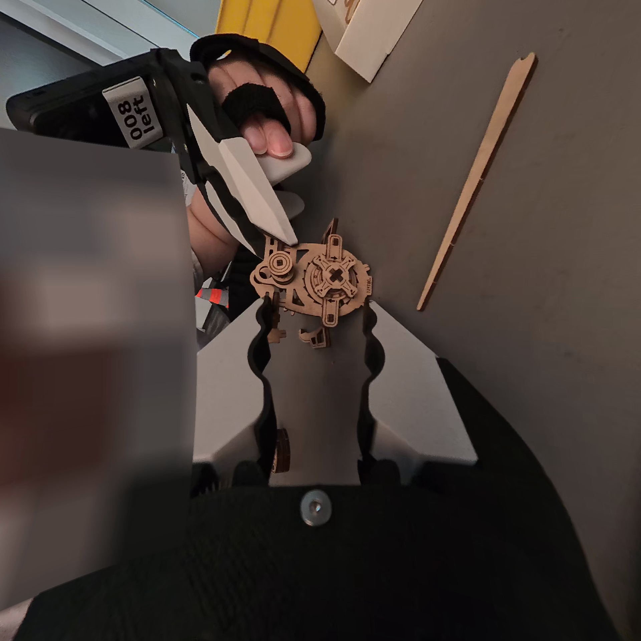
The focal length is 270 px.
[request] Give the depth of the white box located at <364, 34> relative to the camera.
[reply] I'd estimate 17.6 centimetres.
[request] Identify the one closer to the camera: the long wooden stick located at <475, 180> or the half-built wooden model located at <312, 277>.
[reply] It's the long wooden stick.
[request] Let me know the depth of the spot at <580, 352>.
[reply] The camera is 7.9 centimetres from the spot at <580, 352>.
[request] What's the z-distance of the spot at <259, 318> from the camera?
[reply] Looks like 11.4 centimetres.
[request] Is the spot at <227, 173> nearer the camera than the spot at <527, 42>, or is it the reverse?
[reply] Closer: the spot at <527, 42>
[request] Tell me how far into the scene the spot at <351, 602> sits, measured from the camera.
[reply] Roughly 4.0 centimetres from the viewpoint.
